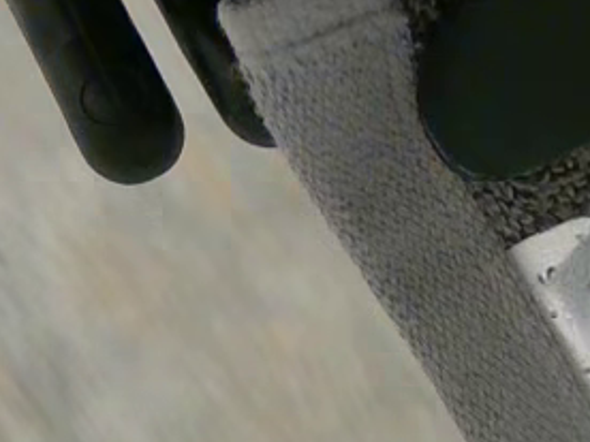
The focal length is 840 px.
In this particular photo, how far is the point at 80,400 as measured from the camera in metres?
0.56

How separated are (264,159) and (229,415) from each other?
0.17 m

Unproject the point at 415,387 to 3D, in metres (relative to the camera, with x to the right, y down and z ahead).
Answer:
(0.079, 0.108, 0.553)

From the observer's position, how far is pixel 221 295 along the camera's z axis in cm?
55.8

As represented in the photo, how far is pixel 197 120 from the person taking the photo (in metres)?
0.56

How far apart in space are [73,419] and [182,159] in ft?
0.59

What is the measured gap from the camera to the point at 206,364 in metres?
0.56

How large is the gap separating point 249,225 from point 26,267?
0.14m

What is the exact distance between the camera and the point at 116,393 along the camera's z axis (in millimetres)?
560

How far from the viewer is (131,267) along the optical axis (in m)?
0.56

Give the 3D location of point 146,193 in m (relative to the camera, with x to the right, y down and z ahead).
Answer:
(-0.096, -0.019, 0.560)

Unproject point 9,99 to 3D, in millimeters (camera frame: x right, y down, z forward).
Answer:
(-186, -81, 563)

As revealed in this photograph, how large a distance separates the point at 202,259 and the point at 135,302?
50 mm

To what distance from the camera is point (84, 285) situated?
0.56 m

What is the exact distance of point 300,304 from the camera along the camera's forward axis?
55.6cm

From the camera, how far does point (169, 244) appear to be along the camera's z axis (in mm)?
559
